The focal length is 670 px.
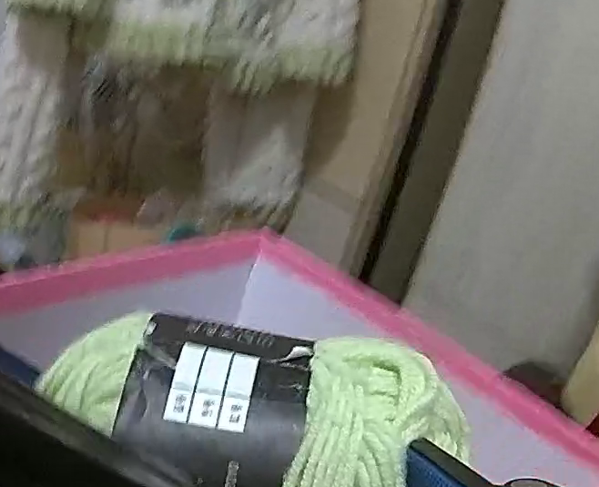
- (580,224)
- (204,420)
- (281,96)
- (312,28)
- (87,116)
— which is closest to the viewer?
(204,420)

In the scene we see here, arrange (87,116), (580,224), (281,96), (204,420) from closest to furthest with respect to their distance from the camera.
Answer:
(204,420) < (580,224) < (281,96) < (87,116)

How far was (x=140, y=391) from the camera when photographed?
4.99 inches

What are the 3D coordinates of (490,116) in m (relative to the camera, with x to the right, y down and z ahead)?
(0.273, -0.181, 0.930)

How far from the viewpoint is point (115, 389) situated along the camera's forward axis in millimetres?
128

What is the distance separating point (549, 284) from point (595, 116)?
0.24 m

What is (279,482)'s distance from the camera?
0.393 feet

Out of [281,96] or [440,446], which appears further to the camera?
[281,96]

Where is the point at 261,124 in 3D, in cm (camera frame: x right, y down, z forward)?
(-6.3, -20.7, 116.9)

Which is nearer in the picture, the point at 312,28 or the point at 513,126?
the point at 513,126

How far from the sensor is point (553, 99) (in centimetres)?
87.6

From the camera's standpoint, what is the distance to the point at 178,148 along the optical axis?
1.36 meters

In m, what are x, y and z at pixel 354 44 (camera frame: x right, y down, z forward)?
(0.102, -0.350, 1.157)

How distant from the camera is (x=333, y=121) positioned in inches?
47.62

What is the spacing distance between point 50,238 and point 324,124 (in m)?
0.54

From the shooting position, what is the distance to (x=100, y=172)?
1456 millimetres

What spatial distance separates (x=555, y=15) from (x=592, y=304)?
1.301ft

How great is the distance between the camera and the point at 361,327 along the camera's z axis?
0.998 feet

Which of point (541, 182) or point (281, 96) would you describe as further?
point (281, 96)

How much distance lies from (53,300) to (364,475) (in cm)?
16.6

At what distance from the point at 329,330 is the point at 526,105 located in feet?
2.29

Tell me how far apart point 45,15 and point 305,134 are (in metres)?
0.53

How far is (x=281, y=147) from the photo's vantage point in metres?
1.20
